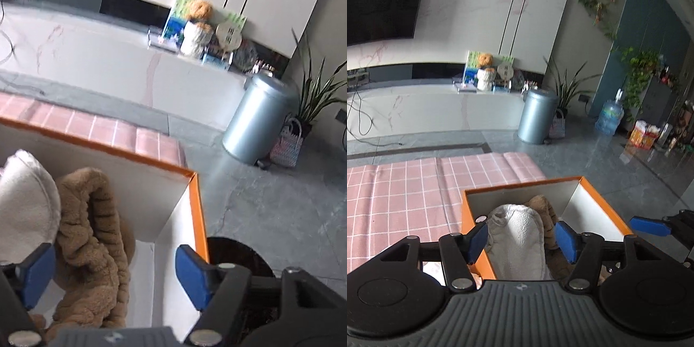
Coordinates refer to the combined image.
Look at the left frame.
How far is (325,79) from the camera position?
1734 mm

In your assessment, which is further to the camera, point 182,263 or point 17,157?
point 17,157

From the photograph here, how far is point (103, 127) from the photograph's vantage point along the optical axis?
506mm

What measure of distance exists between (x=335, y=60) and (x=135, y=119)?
1.327 meters

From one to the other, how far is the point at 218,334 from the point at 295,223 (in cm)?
135.1

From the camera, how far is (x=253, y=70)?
1.585m

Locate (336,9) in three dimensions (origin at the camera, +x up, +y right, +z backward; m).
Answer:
(0.959, 1.030, -1.480)

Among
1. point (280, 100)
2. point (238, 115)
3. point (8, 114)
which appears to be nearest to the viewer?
point (8, 114)

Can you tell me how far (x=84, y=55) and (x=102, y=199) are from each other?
1.289m

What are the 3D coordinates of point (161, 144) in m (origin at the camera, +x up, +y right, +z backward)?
(0.049, -0.020, -0.526)

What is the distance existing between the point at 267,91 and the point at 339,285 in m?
0.891

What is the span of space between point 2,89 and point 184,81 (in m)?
0.878

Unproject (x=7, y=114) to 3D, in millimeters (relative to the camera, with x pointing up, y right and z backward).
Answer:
(99, -265, -442)

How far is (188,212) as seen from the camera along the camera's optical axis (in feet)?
0.898

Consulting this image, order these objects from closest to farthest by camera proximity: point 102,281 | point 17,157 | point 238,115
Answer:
point 17,157
point 102,281
point 238,115

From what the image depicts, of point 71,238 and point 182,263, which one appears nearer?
point 182,263

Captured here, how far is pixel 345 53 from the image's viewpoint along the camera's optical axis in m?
1.640

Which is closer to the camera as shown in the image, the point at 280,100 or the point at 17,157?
the point at 17,157

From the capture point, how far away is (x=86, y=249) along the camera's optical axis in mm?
247

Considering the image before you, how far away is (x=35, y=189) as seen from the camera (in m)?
0.222

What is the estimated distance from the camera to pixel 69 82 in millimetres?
1442

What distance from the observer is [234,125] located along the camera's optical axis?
1.488 metres

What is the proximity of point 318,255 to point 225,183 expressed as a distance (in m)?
0.521
